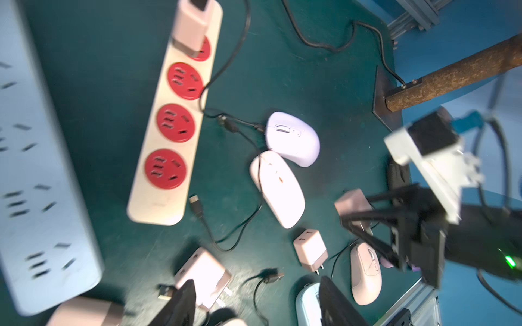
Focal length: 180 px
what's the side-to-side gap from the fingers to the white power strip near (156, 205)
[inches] 3.6 in to the left
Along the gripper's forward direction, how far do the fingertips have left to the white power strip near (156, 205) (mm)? 76 mm
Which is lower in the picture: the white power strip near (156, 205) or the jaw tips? the jaw tips
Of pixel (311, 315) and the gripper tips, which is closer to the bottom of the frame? pixel (311, 315)
